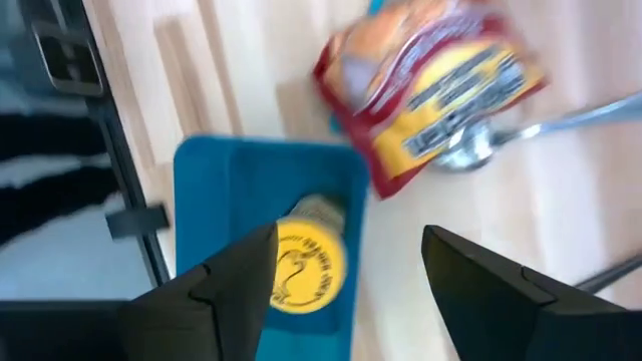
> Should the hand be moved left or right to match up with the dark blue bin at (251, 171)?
Left.
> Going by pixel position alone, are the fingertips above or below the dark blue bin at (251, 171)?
Below.
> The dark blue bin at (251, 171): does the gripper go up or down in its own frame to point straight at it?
Down.
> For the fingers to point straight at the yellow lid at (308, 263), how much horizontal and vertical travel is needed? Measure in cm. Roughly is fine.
2 cm to the left, 4 cm down.
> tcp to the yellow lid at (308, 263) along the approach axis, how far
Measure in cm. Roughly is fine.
Around 4 cm.
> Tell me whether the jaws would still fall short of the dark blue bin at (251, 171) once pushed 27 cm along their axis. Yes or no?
No.
